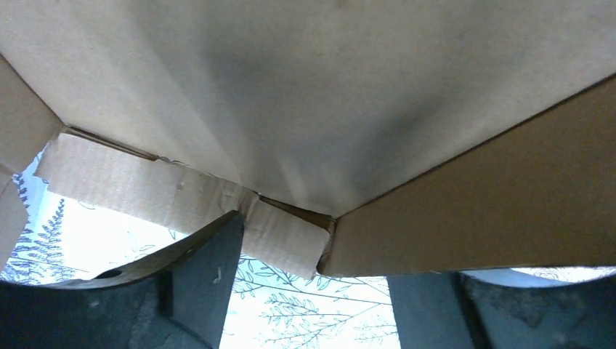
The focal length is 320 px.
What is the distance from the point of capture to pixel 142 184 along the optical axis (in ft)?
0.461

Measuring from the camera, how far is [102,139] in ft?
0.454

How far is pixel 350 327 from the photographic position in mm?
165

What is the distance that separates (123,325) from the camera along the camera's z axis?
5.8cm

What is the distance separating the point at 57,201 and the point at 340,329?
0.504 ft

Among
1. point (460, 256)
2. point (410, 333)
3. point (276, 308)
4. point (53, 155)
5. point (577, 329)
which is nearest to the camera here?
point (577, 329)

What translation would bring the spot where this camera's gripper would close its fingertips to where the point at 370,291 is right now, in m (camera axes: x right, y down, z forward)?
(0.032, 0.041, 0.015)

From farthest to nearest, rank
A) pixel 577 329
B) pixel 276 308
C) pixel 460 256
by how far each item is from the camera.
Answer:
pixel 276 308 > pixel 460 256 > pixel 577 329

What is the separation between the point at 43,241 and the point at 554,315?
0.195 meters

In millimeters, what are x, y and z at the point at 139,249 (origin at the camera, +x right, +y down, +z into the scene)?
(-85, 36, 155)

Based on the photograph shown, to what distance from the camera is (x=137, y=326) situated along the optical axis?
0.063 meters

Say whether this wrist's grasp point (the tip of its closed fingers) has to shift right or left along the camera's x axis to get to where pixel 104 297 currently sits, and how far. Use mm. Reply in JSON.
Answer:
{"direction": "left", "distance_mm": 35}

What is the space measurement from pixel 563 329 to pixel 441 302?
0.036 metres

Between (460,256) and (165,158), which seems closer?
(460,256)

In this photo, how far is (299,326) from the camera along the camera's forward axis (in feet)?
0.536

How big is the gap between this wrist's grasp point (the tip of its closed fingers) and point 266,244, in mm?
24

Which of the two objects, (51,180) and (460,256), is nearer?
(460,256)

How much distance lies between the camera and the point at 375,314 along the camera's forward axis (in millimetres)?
166

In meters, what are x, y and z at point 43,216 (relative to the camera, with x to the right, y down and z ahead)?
(-0.128, 0.018, 0.149)

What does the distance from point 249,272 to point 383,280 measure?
0.069 m

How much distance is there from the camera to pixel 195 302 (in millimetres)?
93

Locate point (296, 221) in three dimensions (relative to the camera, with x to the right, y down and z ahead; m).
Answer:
(-0.007, 0.020, 0.146)

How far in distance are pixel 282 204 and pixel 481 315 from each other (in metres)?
0.101

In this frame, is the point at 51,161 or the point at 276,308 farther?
the point at 276,308

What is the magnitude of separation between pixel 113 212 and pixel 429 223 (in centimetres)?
14.4

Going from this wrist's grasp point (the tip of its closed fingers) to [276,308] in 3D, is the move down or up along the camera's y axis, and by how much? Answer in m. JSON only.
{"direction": "down", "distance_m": 0.049}

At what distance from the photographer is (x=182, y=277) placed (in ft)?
0.275
